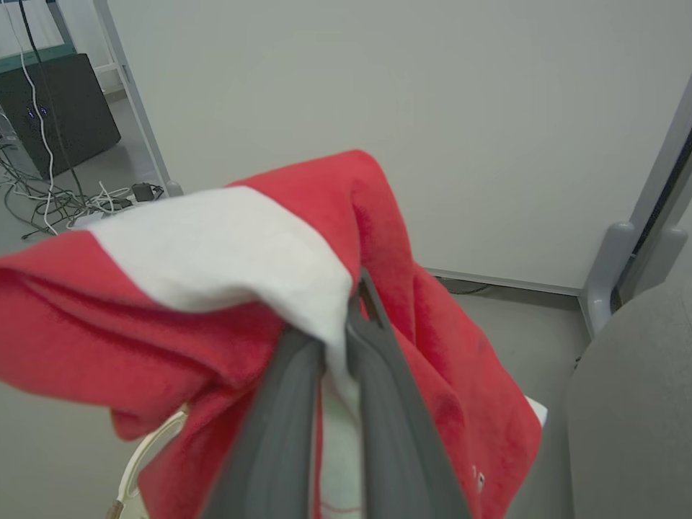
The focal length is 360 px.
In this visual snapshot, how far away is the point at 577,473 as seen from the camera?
1.289 feet

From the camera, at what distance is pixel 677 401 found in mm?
280

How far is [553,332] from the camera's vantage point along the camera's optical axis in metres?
0.73

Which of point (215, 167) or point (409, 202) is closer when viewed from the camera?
point (409, 202)

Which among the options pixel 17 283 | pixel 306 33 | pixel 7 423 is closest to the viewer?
pixel 17 283

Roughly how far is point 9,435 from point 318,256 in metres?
0.90

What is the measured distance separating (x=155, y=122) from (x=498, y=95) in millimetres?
715

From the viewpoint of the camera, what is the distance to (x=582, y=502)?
0.36 m

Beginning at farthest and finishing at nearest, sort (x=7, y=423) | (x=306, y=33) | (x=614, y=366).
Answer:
(x=7, y=423)
(x=306, y=33)
(x=614, y=366)

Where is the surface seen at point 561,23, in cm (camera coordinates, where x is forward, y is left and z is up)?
(46.8, -29.6, 32.5)

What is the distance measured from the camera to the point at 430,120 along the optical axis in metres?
0.60

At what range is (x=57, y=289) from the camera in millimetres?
71

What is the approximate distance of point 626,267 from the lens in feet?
2.19

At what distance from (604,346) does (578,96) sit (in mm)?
362

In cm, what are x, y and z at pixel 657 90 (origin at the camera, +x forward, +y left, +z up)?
(48.0, -44.0, 24.0)

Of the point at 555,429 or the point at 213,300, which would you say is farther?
the point at 555,429

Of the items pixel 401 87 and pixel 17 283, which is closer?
pixel 17 283

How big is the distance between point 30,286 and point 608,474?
45.4cm

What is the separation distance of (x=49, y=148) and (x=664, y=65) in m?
2.10

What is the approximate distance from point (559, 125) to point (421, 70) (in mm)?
234

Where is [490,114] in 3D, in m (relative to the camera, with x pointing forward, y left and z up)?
(0.567, -0.234, 0.236)

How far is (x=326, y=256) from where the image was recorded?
3.16 inches

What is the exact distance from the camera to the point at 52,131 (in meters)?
1.54
